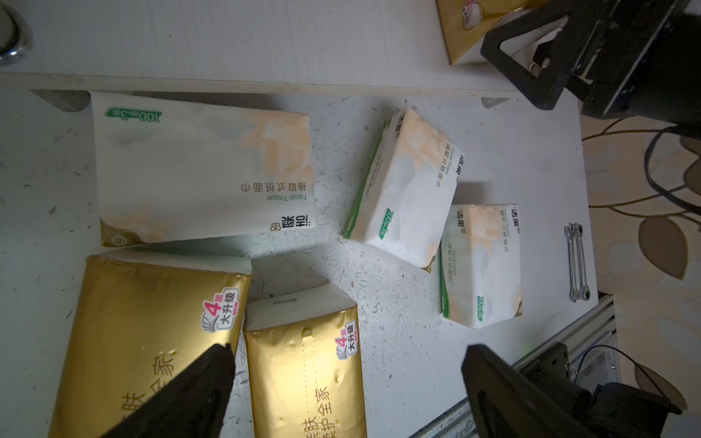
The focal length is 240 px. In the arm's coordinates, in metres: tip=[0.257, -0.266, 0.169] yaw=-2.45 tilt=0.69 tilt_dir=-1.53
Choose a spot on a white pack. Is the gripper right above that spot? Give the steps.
White pack: pixel (407, 190)
Where the gripper would land: (276, 284)
Gap right in the picture ≈ 0.108 m
Gap up in the picture ≈ 0.083 m
Picture right, in the arm's axes = (cos(yaw), sin(yaw)) = (cos(-2.45), sin(-2.45)) = (-0.770, -0.638)
Picture up, in the arm's axes = (-sin(yaw), cos(yaw)) = (0.638, -0.770)
Move = gap right * picture right + gap up * picture up = 0.108 * (-0.770, -0.638) + 0.083 * (0.638, -0.770) = (-0.030, -0.133) m
Target = tip + move = (0.257, -0.266) + (-0.030, -0.133) = (0.227, -0.399) m
Distance to move = sqrt((-0.030)^2 + (-0.133)^2) = 0.136 m
Lined up (within 0.02 m)? 0.136 >= 0.02, so no
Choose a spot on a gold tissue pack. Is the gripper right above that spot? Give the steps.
Gold tissue pack: pixel (300, 329)
Where the gripper would land: (276, 284)
Gap right in the picture ≈ 0.004 m
Gap up in the picture ≈ -0.017 m
Picture right, in the arm's axes = (cos(yaw), sin(yaw)) = (cos(-2.45), sin(-2.45)) = (-0.770, -0.638)
Picture up, in the arm's axes = (-sin(yaw), cos(yaw)) = (0.638, -0.770)
Move = gap right * picture right + gap up * picture up = 0.004 * (-0.770, -0.638) + (-0.017) * (0.638, -0.770) = (-0.014, 0.011) m
Target = tip + move = (0.257, -0.266) + (-0.014, 0.011) = (0.243, -0.255) m
Distance to move = sqrt((-0.014)^2 + 0.011^2) = 0.018 m
Lined up (within 0.02 m)? 0.018 < 0.02, so yes
